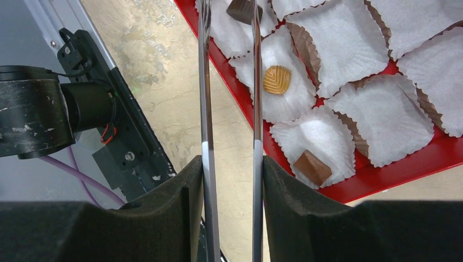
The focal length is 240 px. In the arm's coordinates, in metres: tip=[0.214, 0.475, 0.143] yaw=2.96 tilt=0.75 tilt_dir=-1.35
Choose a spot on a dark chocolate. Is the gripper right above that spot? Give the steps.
Dark chocolate: at (240, 11)
Going straight down, the gripper lands at: (268, 128)
Gap right in the picture ≈ -0.032 m
Gap up in the picture ≈ 0.116 m
Picture right, in the arm's axes = (cos(yaw), sin(yaw)) = (cos(2.96), sin(2.96)) = (-0.984, 0.181)
Picture up, in the arm's axes = (-sin(yaw), cos(yaw)) = (-0.181, -0.984)
Move = gap right × picture right + gap up × picture up = -0.032 × (-0.984, 0.181) + 0.116 × (-0.181, -0.984) = (0.010, -0.120) m
Target = tip + move = (0.214, 0.475) + (0.010, -0.120) = (0.224, 0.355) m
Distance to move = √(0.010² + (-0.120)²) = 0.120 m
Lined up (within 0.02 m)? 0.120 ≥ 0.02, so no
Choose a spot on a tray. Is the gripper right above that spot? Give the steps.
Tray: at (439, 156)
Going straight down, the gripper lands at: (268, 128)
Gap right in the picture ≈ 0.140 m
Gap up in the picture ≈ -0.009 m
Picture right, in the arm's axes = (cos(yaw), sin(yaw)) = (cos(2.96), sin(2.96)) = (-0.984, 0.181)
Picture up, in the arm's axes = (-sin(yaw), cos(yaw)) = (-0.181, -0.984)
Move = gap right × picture right + gap up × picture up = 0.140 × (-0.984, 0.181) + (-0.009) × (-0.181, -0.984) = (-0.136, 0.034) m
Target = tip + move = (0.214, 0.475) + (-0.136, 0.034) = (0.078, 0.509) m
Distance to move = √((-0.136)² + 0.034²) = 0.140 m
Lined up (within 0.02 m)? 0.140 ≥ 0.02, so no
